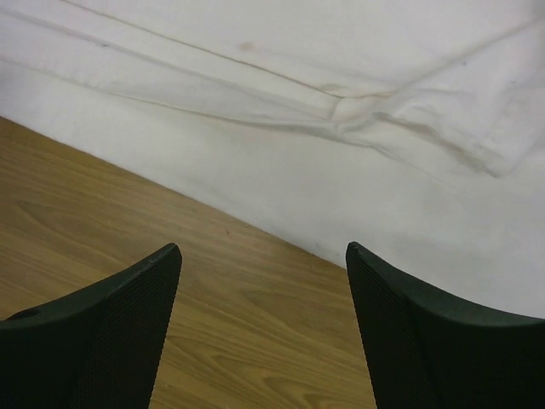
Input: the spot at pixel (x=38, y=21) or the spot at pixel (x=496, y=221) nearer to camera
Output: the spot at pixel (x=496, y=221)
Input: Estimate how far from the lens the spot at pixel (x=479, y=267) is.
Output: around 21.4 cm
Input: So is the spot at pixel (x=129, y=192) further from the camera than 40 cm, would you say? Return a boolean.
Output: false
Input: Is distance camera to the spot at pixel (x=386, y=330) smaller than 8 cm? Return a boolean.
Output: false
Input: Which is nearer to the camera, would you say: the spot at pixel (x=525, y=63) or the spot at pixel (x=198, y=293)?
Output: the spot at pixel (x=525, y=63)
